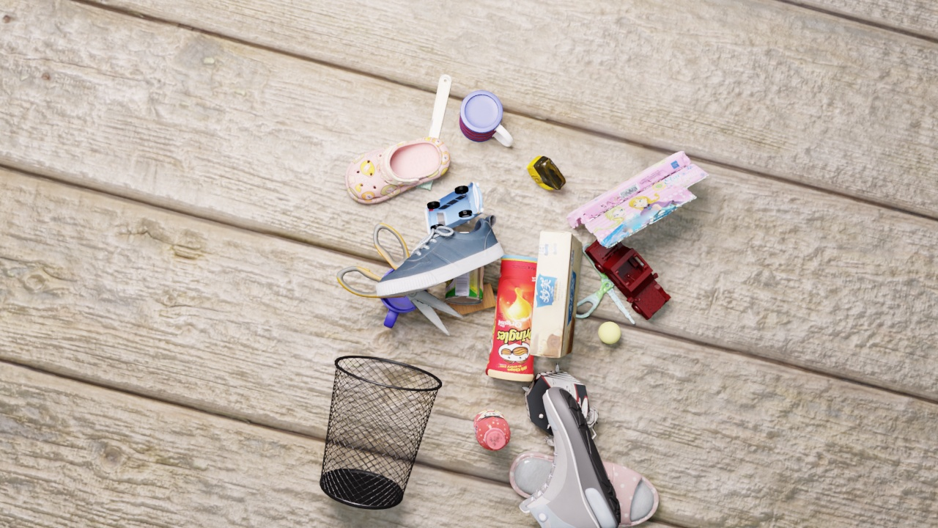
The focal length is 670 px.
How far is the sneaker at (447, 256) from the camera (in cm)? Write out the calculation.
Edge pixels: (375, 289), (496, 237)
Physical span across the view ≈ 21.5 cm
Span in pixels = √((496 − 375)² + (289 − 237)²) = 132 px
Distance = focal length × physical span / span in pixels = 670 × 21.5 / 132 = 109.1 cm
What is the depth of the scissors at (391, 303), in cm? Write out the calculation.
Edge pixels: (373, 236), (462, 317)
Physical span across the view ≈ 20.2 cm
Span in pixels = √((462 − 373)² + (317 − 236)²) = 120 px
Distance = focal length × physical span / span in pixels = 670 × 20.2 / 120 = 112.8 cm
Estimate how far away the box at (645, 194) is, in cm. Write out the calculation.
Edge pixels: (588, 231), (699, 167)
Physical span across the view ≈ 22.3 cm
Span in pixels = √((699 − 588)² + (231 − 167)²) = 128 px
Distance = focal length × physical span / span in pixels = 670 × 22.3 / 128 = 116.7 cm
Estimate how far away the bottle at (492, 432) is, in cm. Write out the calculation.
Edge pixels: (492, 410), (492, 450)
Physical span across the view ≈ 7.0 cm
Span in pixels = 450 − 410 = 40 px
Distance = focal length × physical span / span in pixels = 670 × 7.0 / 40 = 117.2 cm
